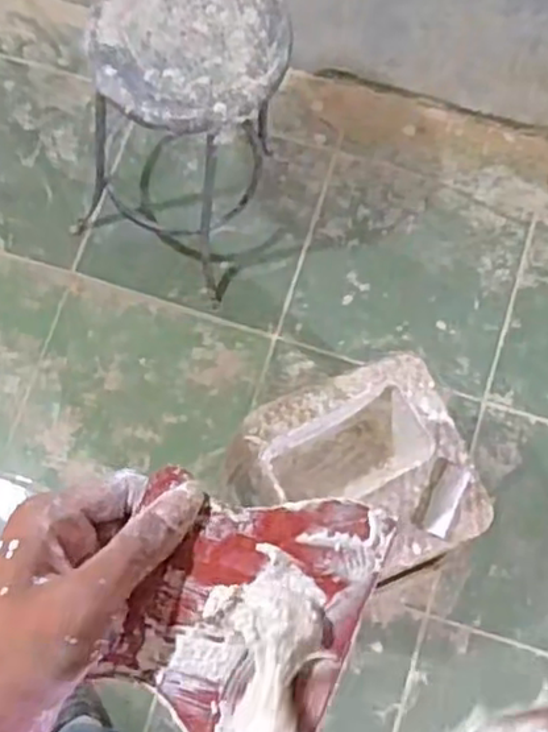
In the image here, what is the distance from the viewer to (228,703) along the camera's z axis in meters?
0.307

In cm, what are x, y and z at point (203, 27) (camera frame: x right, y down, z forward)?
(-9.8, -45.8, 117.1)

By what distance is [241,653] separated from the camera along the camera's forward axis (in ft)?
1.036

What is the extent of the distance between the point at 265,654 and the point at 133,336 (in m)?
1.235

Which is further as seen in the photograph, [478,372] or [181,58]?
[478,372]

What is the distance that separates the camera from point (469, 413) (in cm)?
153.0

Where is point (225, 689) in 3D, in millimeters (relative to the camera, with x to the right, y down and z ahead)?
(-19, 127, 310)

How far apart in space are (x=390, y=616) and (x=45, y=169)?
1047 mm

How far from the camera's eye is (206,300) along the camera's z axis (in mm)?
1537

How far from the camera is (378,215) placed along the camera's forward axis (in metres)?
1.635

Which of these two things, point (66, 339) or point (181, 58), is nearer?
point (181, 58)

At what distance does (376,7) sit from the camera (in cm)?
149.7

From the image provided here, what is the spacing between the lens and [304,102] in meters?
1.691

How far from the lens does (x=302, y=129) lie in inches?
66.26

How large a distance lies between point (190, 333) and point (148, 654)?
3.976 ft

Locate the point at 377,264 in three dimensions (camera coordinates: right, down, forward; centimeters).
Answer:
(19.5, -18.9, 159.7)

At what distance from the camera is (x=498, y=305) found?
158.8 cm

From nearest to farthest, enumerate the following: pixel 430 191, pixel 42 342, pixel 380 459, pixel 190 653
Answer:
1. pixel 190 653
2. pixel 380 459
3. pixel 42 342
4. pixel 430 191

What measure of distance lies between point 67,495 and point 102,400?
3.760 ft

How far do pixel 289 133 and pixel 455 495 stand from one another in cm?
87.4

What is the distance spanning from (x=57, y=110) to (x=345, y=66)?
1.848 ft

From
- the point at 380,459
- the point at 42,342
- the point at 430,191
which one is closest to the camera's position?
the point at 380,459

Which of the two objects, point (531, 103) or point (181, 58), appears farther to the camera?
point (531, 103)
